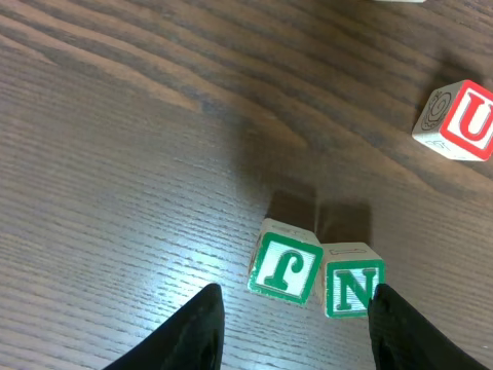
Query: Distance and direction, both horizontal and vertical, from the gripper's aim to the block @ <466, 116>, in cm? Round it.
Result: right 8 cm / up 3 cm
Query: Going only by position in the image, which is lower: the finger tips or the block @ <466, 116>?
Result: the finger tips
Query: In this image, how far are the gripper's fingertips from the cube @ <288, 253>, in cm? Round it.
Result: 6 cm
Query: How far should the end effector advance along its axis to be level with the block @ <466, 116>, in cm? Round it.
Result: 9 cm
